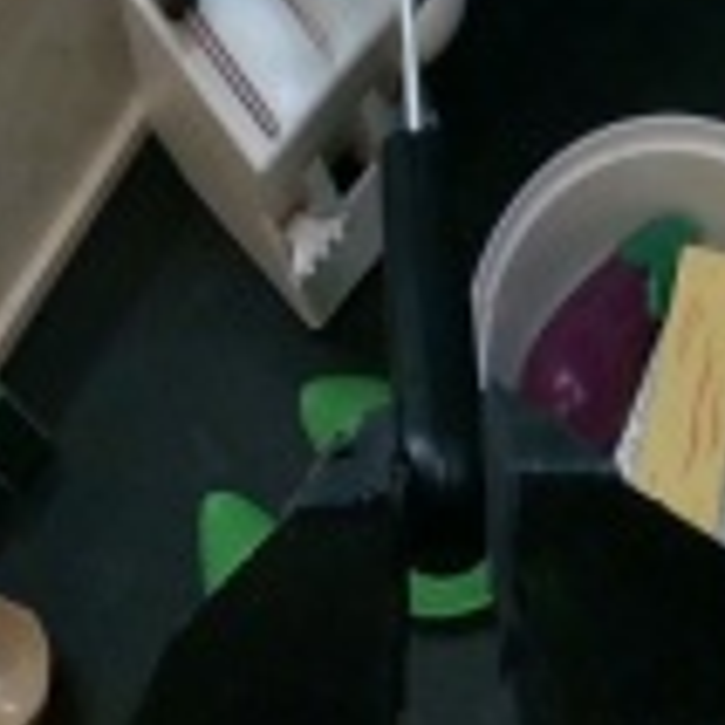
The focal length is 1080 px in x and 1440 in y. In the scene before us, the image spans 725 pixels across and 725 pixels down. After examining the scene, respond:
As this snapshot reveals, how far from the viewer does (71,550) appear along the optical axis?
0.416 metres

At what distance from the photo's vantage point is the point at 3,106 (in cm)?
41.7

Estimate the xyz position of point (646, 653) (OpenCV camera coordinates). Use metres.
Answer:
(0.022, 0.017, 0.085)

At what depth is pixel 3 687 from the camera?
1.268ft

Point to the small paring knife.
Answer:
(413, 277)

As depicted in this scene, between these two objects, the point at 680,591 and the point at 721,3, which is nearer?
the point at 680,591

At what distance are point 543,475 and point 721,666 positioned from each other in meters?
0.033

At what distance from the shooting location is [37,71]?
1.391 ft

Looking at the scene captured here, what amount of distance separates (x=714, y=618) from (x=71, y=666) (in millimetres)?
345

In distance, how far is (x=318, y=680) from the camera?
0.084 meters

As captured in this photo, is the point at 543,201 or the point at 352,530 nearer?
the point at 352,530

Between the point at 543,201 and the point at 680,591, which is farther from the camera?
the point at 543,201

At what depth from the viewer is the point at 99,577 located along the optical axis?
408 millimetres

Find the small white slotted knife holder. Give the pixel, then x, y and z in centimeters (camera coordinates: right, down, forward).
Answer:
(283, 3), at (-2.5, -8.7, 34.6)

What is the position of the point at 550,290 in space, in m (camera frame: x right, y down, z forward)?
(0.064, -0.018, 0.362)

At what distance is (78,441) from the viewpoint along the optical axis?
433 mm

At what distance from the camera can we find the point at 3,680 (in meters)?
0.387

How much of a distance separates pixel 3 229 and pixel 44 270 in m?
0.024

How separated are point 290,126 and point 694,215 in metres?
0.135
